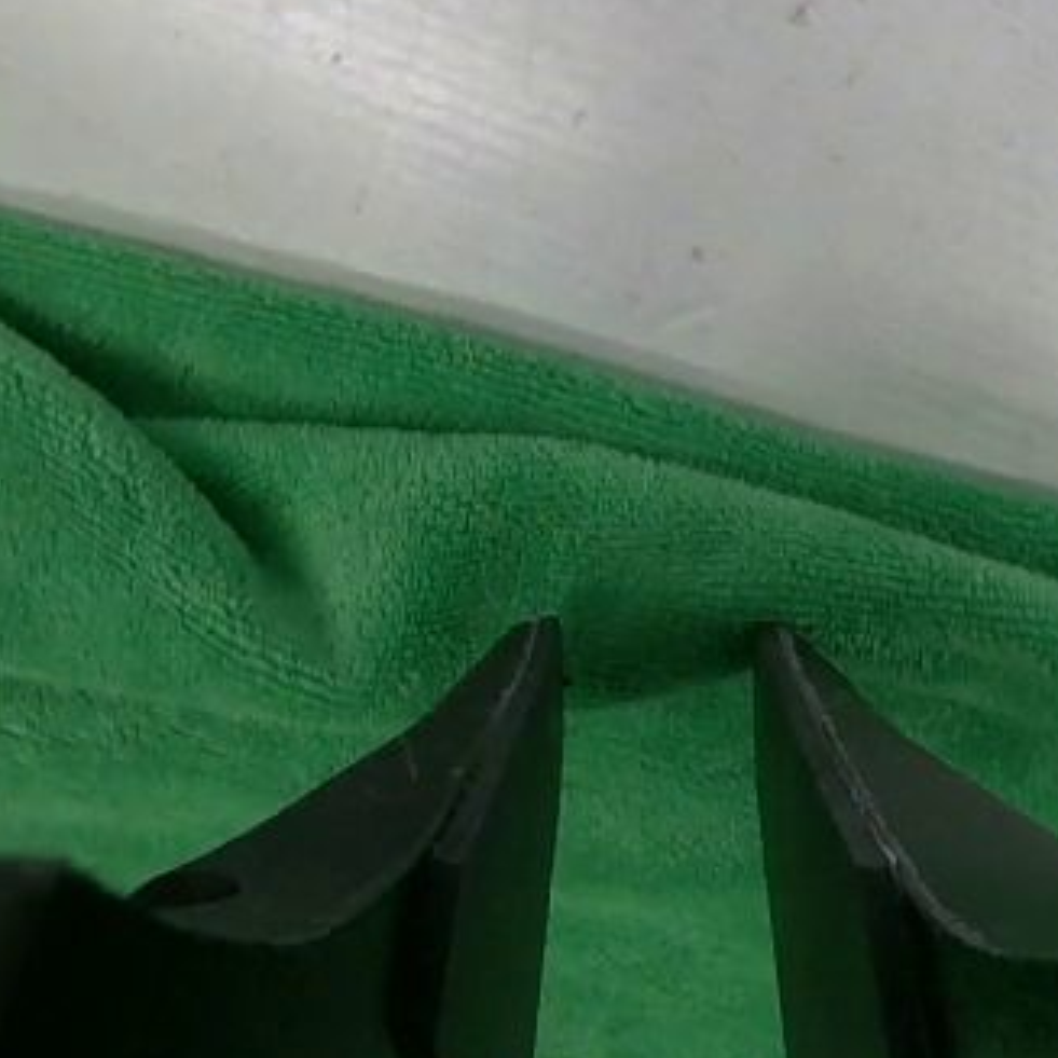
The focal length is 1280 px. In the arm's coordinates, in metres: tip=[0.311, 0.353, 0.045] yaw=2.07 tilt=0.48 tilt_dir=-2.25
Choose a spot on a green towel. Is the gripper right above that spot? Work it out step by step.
Green towel: pixel (27, 535)
Where the gripper would land: (674, 603)
Error right in the picture ~ -0.085 m
Error up in the picture ~ 0.005 m
Picture right, in the arm's axes = (cos(yaw), sin(yaw)) = (cos(2.07), sin(2.07)) = (-0.479, 0.878)
Picture up, in the arm's axes = (-sin(yaw), cos(yaw)) = (-0.878, -0.479)
Move = error right * picture right + error up * picture up = -0.085 * (-0.479, 0.878) + 0.005 * (-0.878, -0.479) = (0.036, -0.077) m
Goal = tip + move = (0.311, 0.353) + (0.036, -0.077) = (0.347, 0.276) m
Length of the move = sqrt(0.036**2 + (-0.077)**2) = 0.085 m
Lined up (within 0.02 m)? 0.085 >= 0.02, so no
